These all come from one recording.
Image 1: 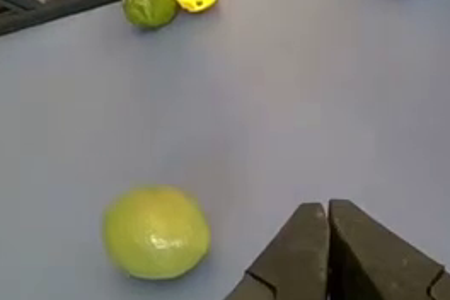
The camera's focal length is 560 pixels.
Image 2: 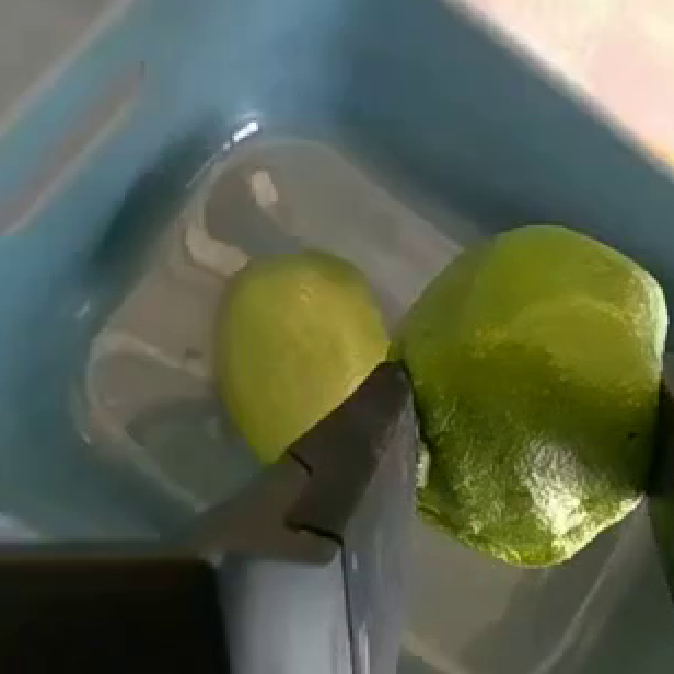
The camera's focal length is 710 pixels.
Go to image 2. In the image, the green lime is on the right.
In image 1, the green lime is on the left.
